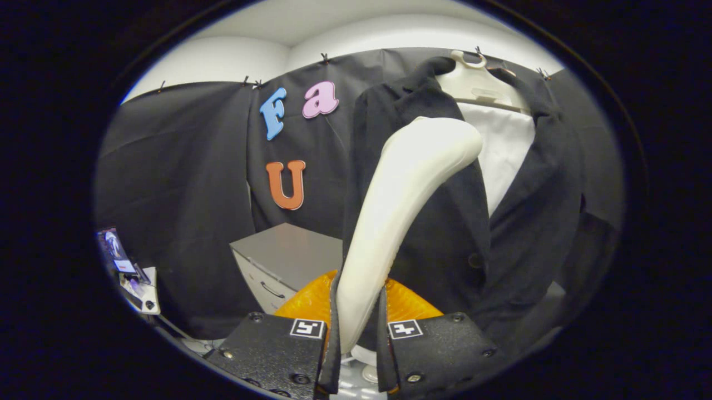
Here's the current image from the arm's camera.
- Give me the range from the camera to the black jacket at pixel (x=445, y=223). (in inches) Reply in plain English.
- The black jacket at pixel (x=445, y=223) sits 7.4 inches from the camera.
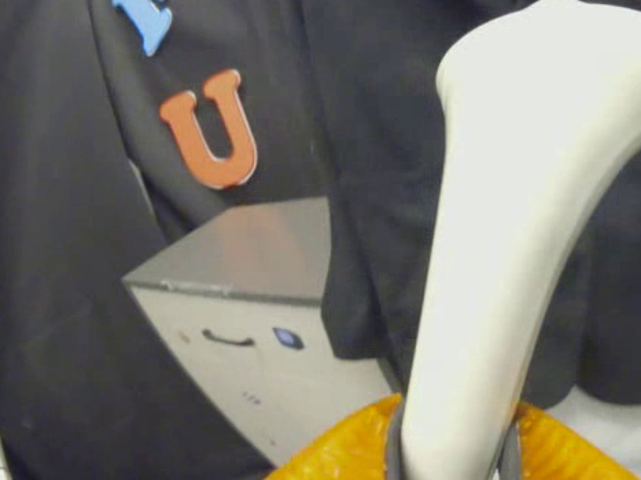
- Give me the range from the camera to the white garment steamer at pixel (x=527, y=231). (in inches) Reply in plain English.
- The white garment steamer at pixel (x=527, y=231) sits 3.8 inches from the camera.
